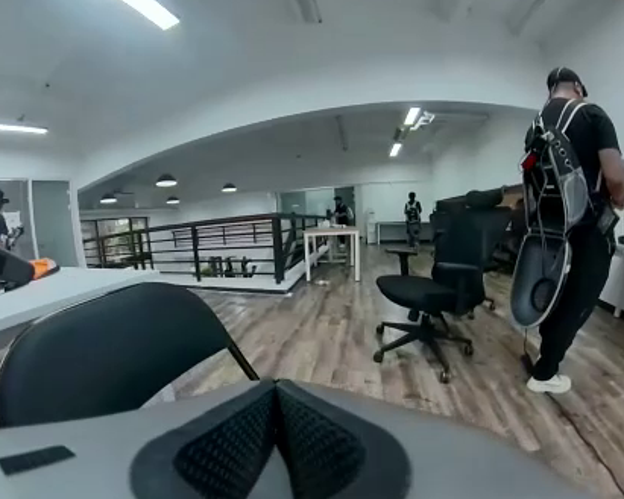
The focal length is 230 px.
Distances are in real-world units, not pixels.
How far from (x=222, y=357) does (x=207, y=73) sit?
3581 mm

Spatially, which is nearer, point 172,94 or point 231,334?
point 231,334

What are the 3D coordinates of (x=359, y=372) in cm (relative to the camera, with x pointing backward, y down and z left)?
(-124.2, 71.1, -29.4)

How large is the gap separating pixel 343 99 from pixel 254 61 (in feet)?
4.27

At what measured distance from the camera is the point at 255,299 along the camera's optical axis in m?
2.63

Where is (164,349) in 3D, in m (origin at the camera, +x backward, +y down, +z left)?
(-0.315, 0.170, 0.245)

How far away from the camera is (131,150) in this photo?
3140 millimetres

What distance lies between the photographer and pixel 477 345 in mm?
1421

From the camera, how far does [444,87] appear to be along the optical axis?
7.288ft

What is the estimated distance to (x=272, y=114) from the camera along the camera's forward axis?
2.64m

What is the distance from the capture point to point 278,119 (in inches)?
105.09

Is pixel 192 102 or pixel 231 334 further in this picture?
pixel 192 102

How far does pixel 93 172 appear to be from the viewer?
3422 millimetres

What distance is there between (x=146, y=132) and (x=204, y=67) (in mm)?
1454

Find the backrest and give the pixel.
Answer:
(114, 351)

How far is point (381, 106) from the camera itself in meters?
2.50

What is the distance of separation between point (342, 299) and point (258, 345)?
1.22 metres

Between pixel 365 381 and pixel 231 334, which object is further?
pixel 231 334
